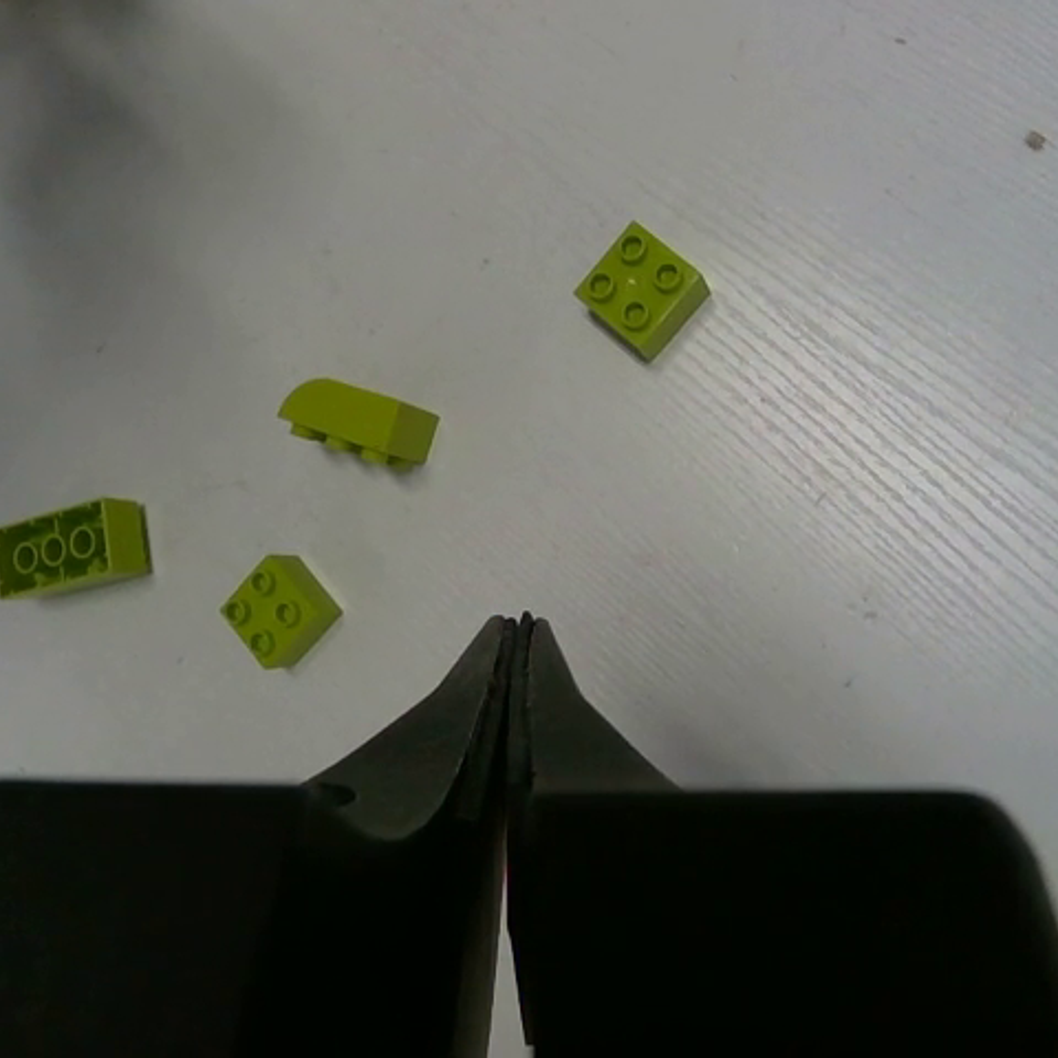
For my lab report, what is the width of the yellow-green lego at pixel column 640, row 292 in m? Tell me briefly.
roughly 0.035 m
